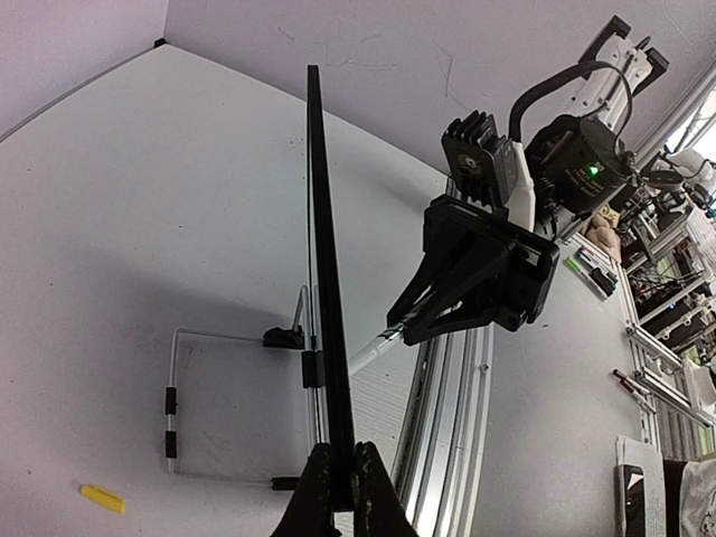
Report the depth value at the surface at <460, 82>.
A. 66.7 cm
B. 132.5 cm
A.
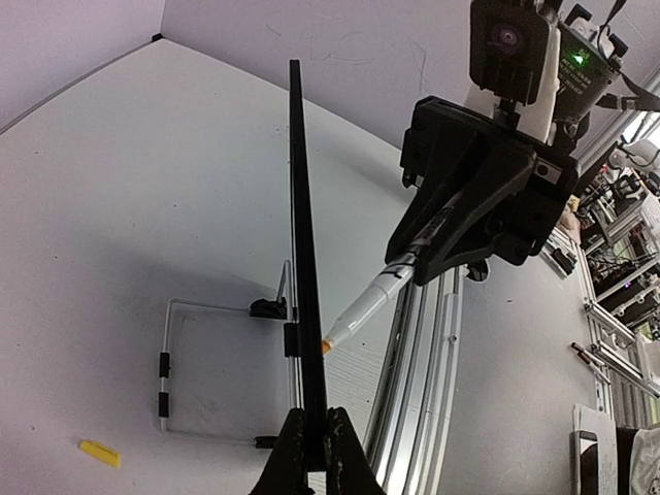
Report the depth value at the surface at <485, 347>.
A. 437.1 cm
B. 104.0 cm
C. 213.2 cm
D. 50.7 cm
D.
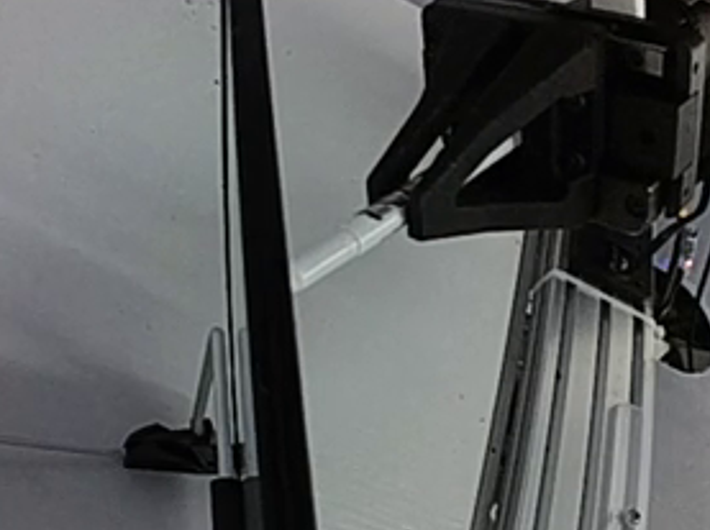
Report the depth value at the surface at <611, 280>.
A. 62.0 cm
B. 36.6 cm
A.
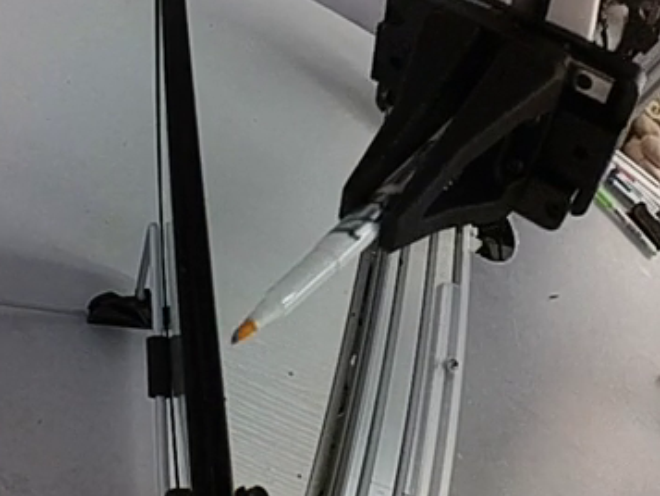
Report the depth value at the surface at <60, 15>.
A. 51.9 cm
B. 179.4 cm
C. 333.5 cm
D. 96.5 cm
A.
